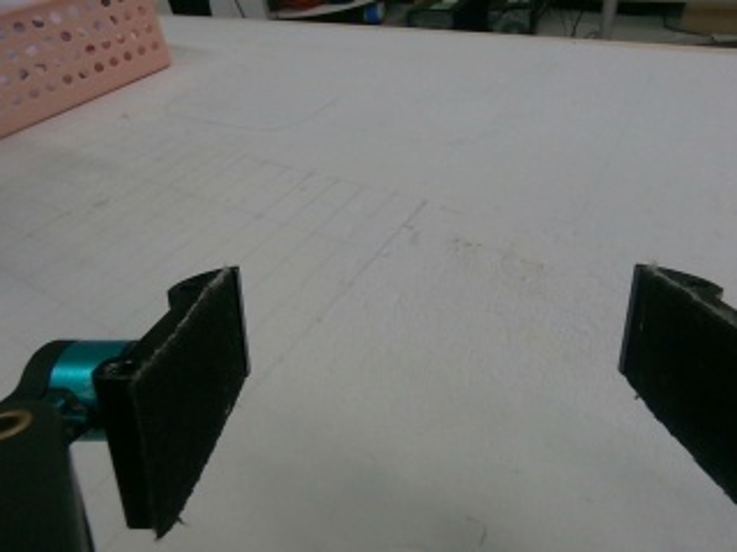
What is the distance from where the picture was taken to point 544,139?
0.299m

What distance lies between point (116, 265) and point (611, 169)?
265 millimetres

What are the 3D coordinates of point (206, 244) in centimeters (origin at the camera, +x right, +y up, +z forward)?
(-8.4, 1.6, 26.2)

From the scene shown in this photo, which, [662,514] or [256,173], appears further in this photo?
[256,173]

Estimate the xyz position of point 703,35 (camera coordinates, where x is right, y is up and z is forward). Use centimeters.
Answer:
(142.3, 102.2, 206.9)

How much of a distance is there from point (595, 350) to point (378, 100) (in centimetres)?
26.4

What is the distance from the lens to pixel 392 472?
0.156m

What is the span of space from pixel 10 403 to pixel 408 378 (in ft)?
0.436

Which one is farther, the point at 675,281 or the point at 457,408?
the point at 457,408

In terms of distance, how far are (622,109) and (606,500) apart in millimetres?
263

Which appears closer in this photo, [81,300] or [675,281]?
[675,281]

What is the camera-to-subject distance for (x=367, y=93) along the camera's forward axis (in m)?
0.389

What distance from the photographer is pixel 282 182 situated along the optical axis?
0.299 metres

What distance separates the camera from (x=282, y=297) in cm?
22.3

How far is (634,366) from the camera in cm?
9.4

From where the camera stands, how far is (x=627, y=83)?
1.127 feet

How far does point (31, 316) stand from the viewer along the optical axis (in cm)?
23.7
